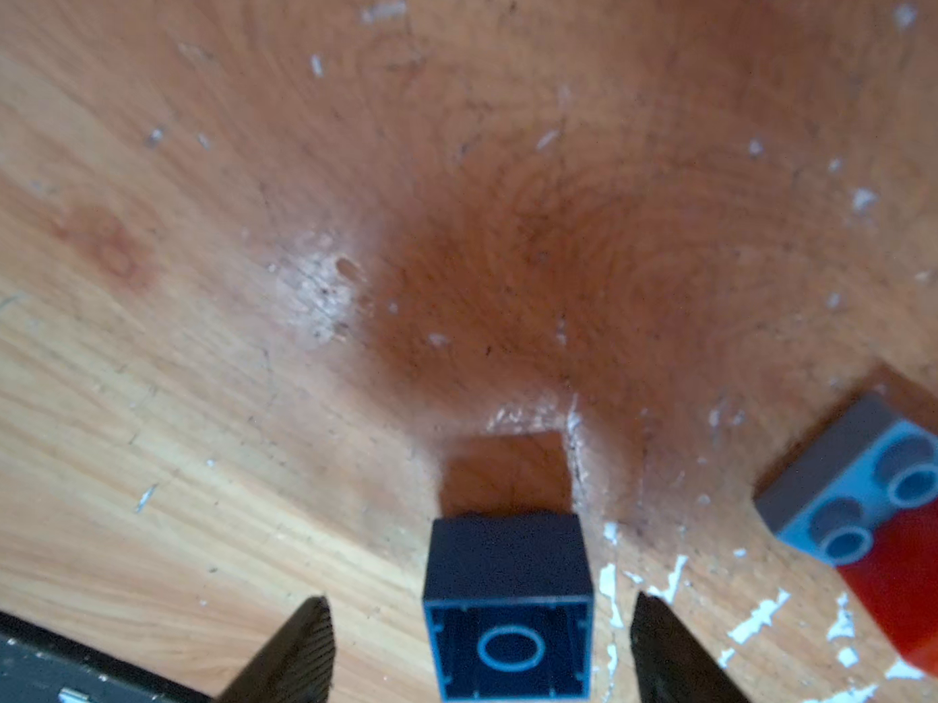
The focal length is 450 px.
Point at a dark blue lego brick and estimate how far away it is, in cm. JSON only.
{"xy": [506, 579], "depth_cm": 8.6}
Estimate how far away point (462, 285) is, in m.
0.08
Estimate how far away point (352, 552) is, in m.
0.11
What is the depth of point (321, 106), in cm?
6.8
